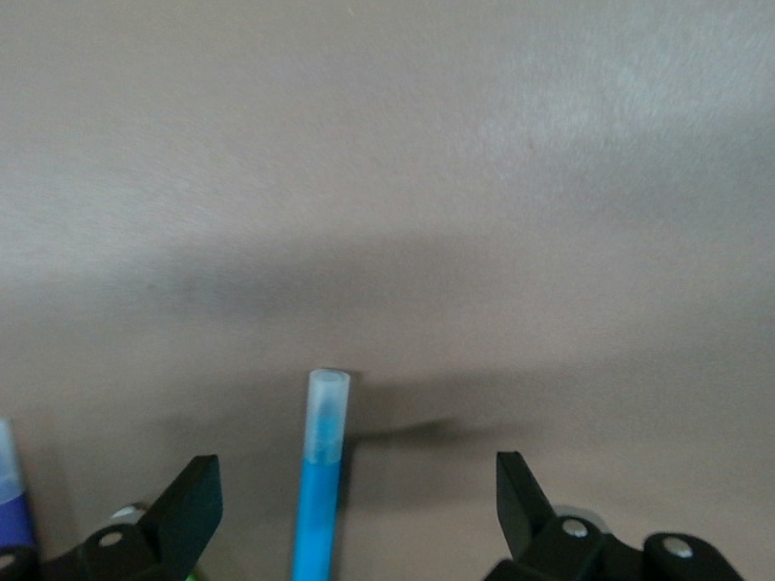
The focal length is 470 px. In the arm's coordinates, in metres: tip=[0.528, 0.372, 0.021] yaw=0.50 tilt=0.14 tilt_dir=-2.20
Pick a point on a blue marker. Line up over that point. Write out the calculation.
Blue marker: at (329, 386)
Going straight down, the gripper lands at: (371, 427)
Offset right in the picture ≈ -0.015 m
Offset up in the picture ≈ 0.020 m
Picture right, in the arm's axes = (cos(yaw), sin(yaw)) = (cos(0.50), sin(0.50)) = (0.878, 0.479)
Picture up, in the arm's axes = (-sin(yaw), cos(yaw)) = (-0.479, 0.878)
Move = offset right * picture right + offset up * picture up = -0.015 * (0.878, 0.479) + 0.020 * (-0.479, 0.878) = (-0.023, 0.010) m
New position = tip + move = (0.528, 0.372) + (-0.023, 0.010) = (0.505, 0.382) m
Length of the move = sqrt((-0.023)^2 + 0.010^2) = 0.025 m
Lined up to begin with (within 0.02 m)? 0.025 >= 0.02, so no
